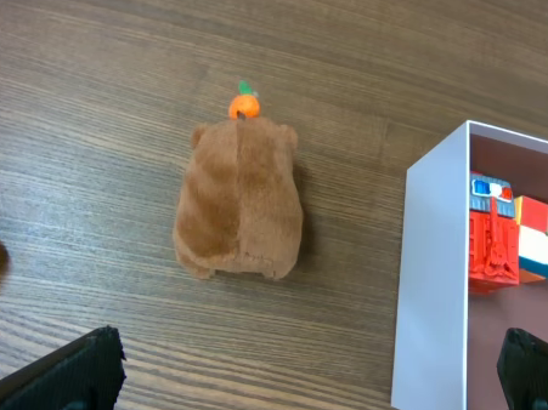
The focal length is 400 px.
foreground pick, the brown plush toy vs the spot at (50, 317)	the brown plush toy
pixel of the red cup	not found
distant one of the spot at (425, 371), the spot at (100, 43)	the spot at (100, 43)
